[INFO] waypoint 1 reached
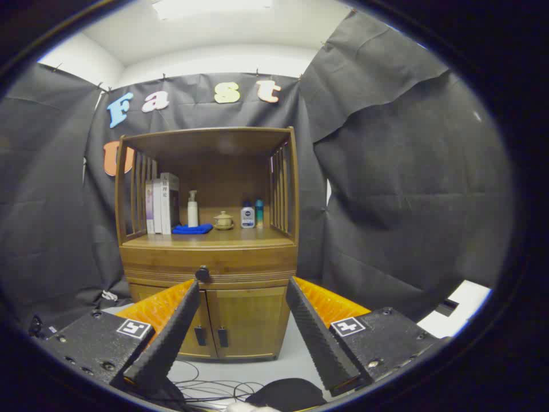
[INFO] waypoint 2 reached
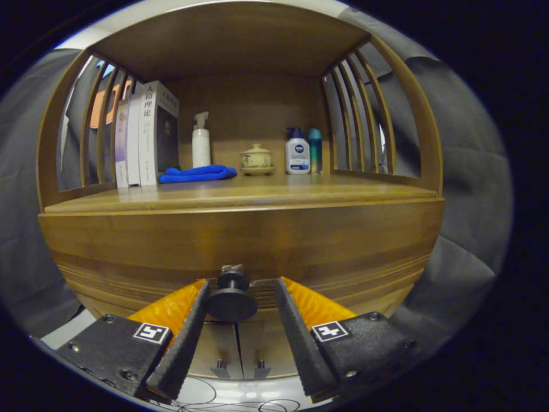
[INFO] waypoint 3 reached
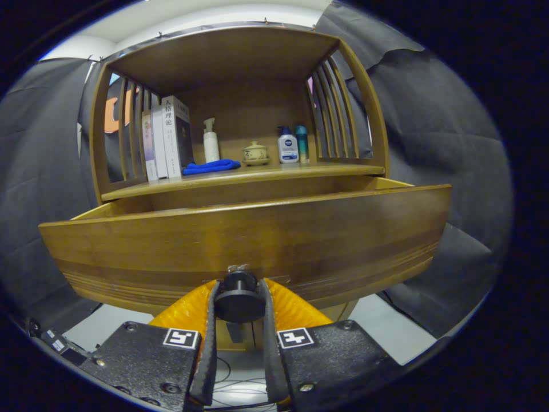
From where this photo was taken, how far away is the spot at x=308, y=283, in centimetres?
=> I'd estimate 15.3 centimetres.
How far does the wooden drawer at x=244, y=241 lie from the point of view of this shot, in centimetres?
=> The depth is 13.2 centimetres.
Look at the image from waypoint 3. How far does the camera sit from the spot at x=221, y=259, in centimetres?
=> Close to 13.3 centimetres.
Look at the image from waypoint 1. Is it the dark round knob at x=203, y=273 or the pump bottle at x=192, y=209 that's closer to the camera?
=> Closer: the dark round knob
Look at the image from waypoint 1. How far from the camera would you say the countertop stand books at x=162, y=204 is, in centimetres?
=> The camera is 61.8 centimetres from the countertop stand books at x=162, y=204.
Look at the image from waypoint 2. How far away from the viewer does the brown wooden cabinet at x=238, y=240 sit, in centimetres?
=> Looks like 13.6 centimetres.
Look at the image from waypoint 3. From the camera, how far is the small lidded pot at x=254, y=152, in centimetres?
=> Maybe 51.3 centimetres.
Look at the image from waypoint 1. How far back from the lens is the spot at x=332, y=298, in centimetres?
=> I'd estimate 10.6 centimetres.
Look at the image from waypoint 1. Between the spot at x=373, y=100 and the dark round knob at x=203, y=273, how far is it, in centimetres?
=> Around 101.0 centimetres.
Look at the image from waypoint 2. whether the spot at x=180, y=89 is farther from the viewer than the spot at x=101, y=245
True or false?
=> True
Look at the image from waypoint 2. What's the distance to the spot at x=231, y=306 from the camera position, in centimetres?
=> Somewhere near 11.4 centimetres.
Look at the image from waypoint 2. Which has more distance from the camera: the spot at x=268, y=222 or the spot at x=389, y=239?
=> The spot at x=389, y=239, it's more distant.
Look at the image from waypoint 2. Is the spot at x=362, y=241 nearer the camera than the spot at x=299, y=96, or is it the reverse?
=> That's the spot at x=362, y=241.
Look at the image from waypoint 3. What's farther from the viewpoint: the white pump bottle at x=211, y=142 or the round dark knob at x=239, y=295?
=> The white pump bottle is further.
